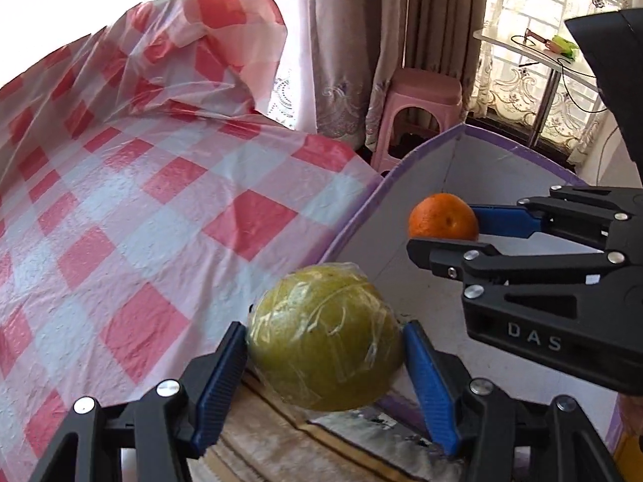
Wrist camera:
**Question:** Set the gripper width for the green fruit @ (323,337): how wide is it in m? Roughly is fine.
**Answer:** 0.05

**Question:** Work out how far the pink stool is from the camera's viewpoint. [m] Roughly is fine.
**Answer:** 0.95

